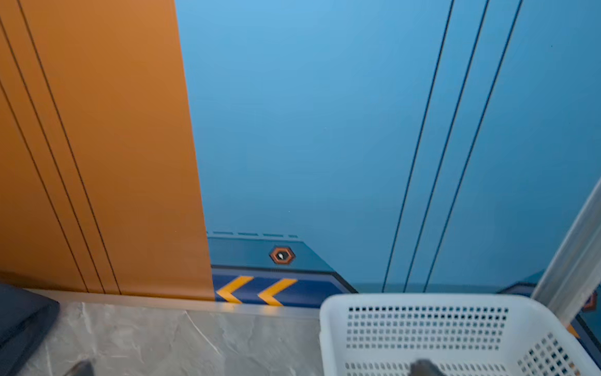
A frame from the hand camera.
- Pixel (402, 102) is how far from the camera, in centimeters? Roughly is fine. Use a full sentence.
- From where the picture was taken, pixel (402, 102) is about 48 cm away.
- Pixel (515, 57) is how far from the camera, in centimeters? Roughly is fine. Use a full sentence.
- From where the picture was taken, pixel (515, 57) is about 46 cm away.
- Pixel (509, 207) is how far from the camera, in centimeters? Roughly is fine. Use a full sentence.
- From where the picture was taken, pixel (509, 207) is about 58 cm away.
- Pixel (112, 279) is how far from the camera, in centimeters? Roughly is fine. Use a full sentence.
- From where the picture was taken, pixel (112, 279) is about 67 cm away.
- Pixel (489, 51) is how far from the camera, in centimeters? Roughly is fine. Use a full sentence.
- From where the picture was taken, pixel (489, 51) is about 45 cm away.
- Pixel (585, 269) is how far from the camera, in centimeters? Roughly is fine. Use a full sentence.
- From where the picture was taken, pixel (585, 269) is about 60 cm away.
